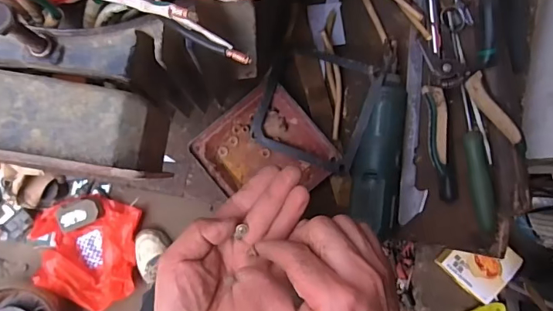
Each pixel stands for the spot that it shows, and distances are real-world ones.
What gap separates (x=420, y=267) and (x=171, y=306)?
1.096 m

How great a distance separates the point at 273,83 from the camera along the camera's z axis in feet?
1.606

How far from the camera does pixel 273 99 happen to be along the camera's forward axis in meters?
0.499

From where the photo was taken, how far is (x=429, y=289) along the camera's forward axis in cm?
127.3

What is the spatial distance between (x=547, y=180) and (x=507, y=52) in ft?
2.610

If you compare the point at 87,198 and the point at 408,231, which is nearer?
the point at 408,231

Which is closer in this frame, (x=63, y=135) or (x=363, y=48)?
(x=63, y=135)

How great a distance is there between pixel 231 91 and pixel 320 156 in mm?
123

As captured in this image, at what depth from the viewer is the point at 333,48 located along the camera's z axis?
506mm

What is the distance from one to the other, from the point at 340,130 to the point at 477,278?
93.4 cm

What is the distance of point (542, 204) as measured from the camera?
1.113 meters

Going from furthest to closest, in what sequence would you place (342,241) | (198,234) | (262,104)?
(262,104) > (198,234) > (342,241)

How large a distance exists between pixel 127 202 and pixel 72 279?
259 millimetres

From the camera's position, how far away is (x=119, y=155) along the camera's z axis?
0.247 meters

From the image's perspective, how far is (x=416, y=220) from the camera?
19.53 inches

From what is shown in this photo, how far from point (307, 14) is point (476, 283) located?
1010 mm

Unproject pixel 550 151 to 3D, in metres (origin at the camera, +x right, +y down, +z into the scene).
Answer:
(0.333, -0.005, 0.542)

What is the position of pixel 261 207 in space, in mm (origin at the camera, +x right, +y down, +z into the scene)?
(-12, 40, 345)

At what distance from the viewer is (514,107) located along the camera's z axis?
481mm

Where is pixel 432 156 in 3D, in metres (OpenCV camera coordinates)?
(0.161, 0.001, 0.459)

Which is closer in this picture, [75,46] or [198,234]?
[75,46]

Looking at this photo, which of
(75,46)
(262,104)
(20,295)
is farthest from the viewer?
(20,295)

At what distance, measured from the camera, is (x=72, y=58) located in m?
0.243
